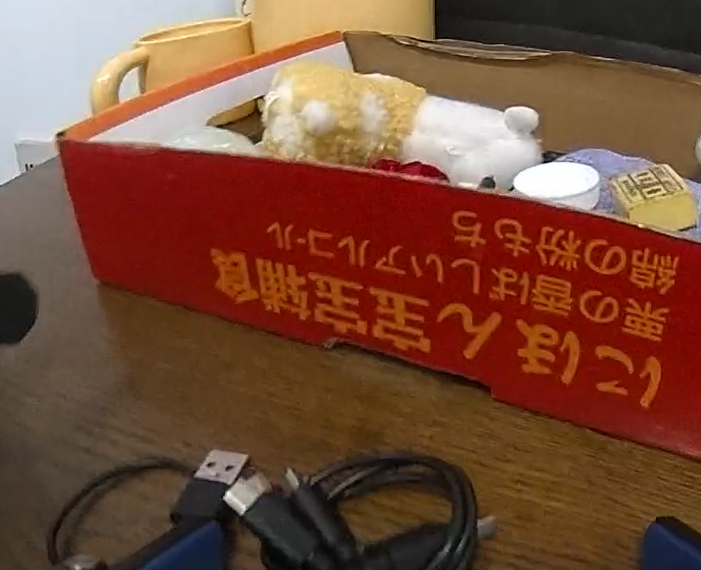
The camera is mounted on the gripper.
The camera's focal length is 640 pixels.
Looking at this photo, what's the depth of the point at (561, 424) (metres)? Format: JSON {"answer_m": 0.181}
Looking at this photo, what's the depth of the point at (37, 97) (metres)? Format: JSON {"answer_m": 1.089}
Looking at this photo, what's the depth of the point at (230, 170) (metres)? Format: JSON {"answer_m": 0.199}
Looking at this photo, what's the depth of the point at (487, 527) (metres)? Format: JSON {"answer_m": 0.147}
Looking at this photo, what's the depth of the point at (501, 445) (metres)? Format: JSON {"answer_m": 0.176}
